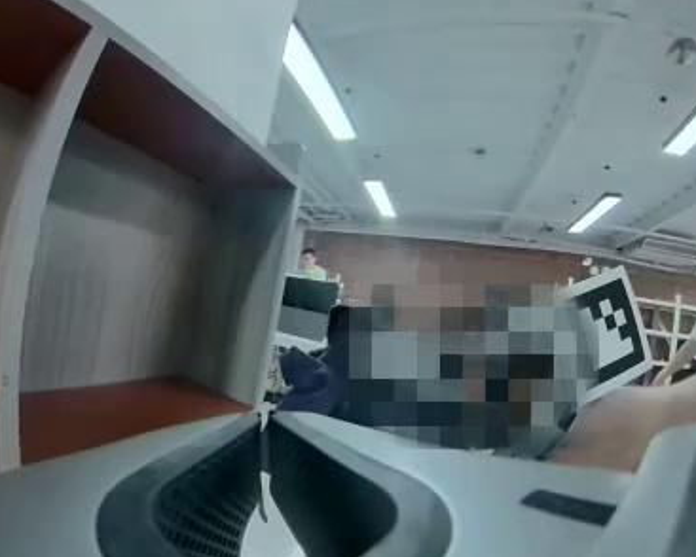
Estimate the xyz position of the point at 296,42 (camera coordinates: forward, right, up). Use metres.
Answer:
(1.308, -0.212, 1.327)

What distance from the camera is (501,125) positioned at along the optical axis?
2.548 meters

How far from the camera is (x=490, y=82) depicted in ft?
6.594

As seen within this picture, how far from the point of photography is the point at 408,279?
5.288 m

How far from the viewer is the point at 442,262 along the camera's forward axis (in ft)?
17.134

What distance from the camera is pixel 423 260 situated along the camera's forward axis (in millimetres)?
5298

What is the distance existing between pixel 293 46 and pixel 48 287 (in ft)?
5.821

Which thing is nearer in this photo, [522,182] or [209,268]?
[209,268]

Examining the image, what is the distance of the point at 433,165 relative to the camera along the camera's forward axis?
11.585 ft

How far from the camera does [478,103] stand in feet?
7.506

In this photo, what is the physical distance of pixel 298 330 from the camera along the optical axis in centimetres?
255.2

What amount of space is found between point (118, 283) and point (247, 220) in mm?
177

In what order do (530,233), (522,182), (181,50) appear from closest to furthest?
(181,50)
(522,182)
(530,233)

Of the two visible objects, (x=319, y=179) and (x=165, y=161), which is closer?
(x=165, y=161)

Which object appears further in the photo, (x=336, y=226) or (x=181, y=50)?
(x=336, y=226)

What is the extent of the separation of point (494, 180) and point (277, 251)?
4.096m

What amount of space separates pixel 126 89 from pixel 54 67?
57 mm

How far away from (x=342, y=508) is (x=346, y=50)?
8.177 feet

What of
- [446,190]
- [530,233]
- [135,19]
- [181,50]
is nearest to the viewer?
[135,19]

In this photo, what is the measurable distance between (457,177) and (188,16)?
3.977 metres

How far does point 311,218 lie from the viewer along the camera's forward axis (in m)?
5.729

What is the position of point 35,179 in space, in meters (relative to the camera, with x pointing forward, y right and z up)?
(0.079, -0.146, 0.049)

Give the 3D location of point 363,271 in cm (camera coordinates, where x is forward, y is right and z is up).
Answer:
(548.8, 29.0, 12.4)
